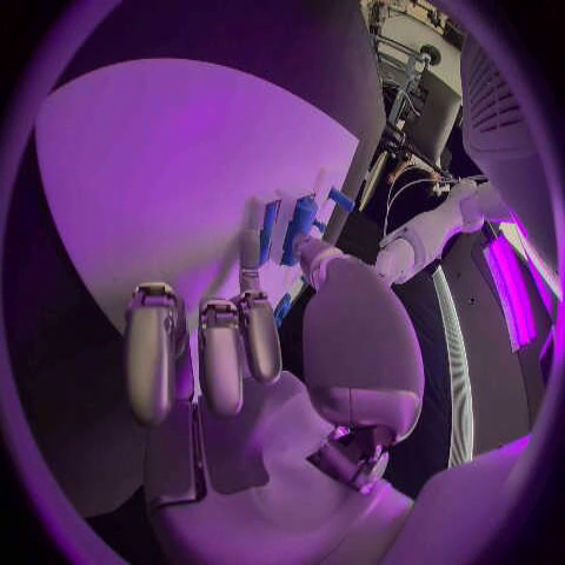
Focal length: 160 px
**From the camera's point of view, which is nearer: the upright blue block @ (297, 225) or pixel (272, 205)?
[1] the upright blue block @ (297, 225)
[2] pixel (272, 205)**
2

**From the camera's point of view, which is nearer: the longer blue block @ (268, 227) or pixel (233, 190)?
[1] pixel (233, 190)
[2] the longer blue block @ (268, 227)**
1

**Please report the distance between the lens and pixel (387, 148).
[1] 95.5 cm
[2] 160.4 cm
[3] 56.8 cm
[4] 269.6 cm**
3

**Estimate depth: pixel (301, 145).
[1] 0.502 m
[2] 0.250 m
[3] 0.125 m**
3

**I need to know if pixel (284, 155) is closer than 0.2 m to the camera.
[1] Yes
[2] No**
1

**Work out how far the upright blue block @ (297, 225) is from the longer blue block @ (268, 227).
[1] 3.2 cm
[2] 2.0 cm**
1

